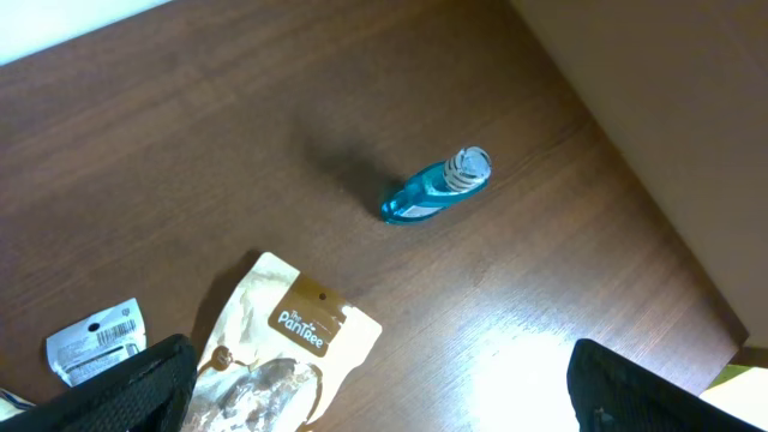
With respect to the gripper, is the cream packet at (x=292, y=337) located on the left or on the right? Left.
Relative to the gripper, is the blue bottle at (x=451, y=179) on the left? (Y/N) N.
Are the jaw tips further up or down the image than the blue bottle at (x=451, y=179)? Down.
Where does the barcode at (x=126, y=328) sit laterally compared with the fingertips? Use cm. Left: 24.9 cm.
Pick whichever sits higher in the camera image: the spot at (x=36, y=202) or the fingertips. The spot at (x=36, y=202).
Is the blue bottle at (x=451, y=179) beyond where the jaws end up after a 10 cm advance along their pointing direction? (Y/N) Y.
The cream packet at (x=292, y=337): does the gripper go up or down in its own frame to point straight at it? Down.
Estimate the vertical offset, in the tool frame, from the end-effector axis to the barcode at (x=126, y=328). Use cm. Down: 18.6 cm.
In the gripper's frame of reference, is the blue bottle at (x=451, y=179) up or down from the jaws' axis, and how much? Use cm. Down: 3.8 cm.
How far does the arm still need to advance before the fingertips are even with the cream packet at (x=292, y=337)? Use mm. Roughly 229 mm.
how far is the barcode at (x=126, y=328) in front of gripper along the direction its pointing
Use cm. Roughly 22.3 cm.
